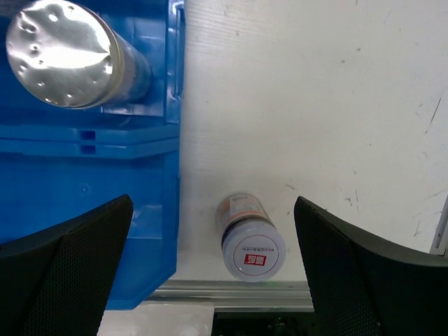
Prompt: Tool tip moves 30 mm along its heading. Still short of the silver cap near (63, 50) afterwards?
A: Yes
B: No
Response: A

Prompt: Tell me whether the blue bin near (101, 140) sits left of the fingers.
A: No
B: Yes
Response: B

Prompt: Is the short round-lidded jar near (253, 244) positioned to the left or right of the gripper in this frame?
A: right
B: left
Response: A

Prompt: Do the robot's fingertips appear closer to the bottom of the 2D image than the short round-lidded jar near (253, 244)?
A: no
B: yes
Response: A

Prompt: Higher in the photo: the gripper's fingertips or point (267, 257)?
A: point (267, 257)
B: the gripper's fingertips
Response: B

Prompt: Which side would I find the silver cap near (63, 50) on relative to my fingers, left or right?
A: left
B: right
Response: A

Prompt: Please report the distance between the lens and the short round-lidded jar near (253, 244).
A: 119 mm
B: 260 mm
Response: B

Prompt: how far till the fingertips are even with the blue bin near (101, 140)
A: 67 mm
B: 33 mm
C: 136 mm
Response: A

